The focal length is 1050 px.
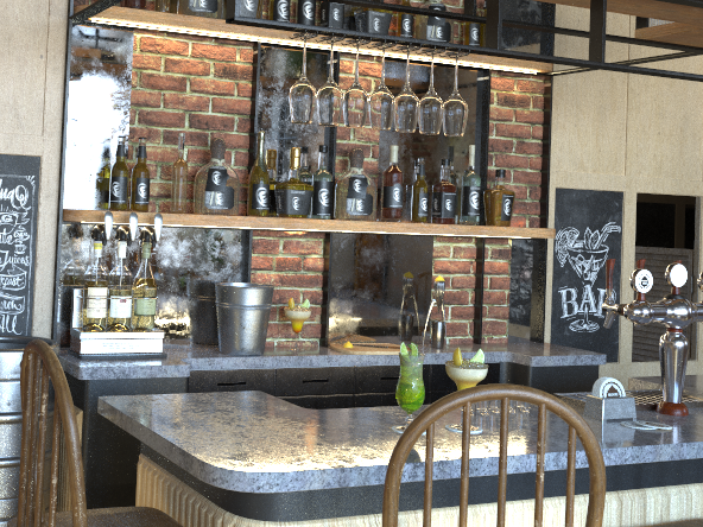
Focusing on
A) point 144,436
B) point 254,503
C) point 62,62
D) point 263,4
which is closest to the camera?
point 254,503

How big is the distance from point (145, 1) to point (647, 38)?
1739 mm

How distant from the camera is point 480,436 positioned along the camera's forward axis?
2582 mm

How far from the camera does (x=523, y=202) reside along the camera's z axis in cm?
459

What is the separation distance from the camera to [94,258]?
3484 millimetres

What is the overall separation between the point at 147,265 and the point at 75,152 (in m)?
0.47

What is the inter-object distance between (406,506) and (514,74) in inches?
101

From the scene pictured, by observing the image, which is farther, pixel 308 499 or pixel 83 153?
pixel 83 153

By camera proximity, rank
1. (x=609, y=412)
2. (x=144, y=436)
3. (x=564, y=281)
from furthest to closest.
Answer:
(x=564, y=281) → (x=609, y=412) → (x=144, y=436)

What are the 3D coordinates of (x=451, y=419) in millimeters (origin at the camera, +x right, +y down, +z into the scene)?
(253, 396, 2769)

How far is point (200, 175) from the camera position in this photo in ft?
12.1

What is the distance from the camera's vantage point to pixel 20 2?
3.43m

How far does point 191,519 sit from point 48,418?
990 millimetres

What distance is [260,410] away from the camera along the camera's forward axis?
2734mm

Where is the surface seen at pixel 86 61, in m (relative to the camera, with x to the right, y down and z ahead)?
(-0.93, -0.71, 3.56)

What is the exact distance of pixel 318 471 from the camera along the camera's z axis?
2147 mm

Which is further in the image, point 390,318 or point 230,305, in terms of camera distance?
point 390,318

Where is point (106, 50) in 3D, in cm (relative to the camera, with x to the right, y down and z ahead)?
(-87, -75, 360)

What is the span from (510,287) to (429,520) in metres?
2.68

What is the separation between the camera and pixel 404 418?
2.74m

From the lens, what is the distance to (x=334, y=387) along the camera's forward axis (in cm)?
388

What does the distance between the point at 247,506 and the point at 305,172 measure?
1.96m

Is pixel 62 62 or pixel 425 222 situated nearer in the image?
pixel 62 62
